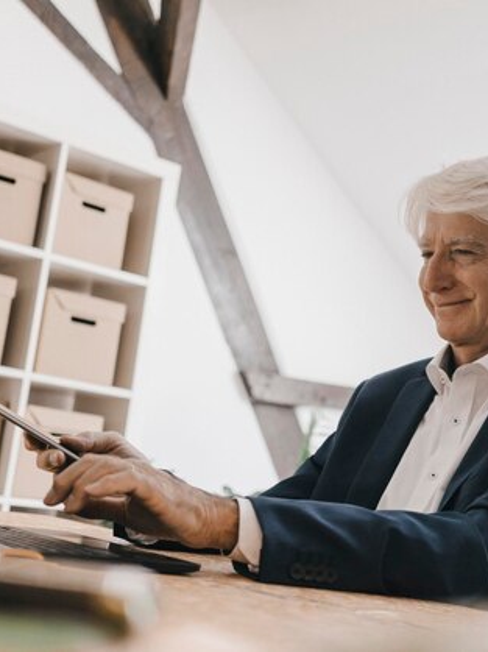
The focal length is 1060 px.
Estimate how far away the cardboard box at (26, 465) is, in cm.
326.4
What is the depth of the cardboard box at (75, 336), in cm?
337.9
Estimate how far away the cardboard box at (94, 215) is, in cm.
344.7
